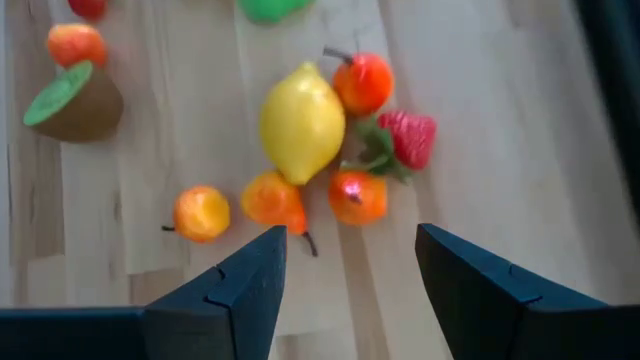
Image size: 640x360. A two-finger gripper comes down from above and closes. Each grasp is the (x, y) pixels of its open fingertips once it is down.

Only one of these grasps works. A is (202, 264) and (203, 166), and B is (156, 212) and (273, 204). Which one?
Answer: A

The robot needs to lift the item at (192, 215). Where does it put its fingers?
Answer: [[210, 261], [214, 168]]

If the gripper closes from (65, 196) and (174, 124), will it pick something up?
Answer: No

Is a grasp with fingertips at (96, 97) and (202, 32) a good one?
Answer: No

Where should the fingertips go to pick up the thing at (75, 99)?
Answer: [[80, 156], [106, 26]]

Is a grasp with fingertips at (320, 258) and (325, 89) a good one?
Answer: No

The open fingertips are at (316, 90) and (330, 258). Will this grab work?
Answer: No

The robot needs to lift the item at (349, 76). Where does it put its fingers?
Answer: [[260, 153], [425, 192]]

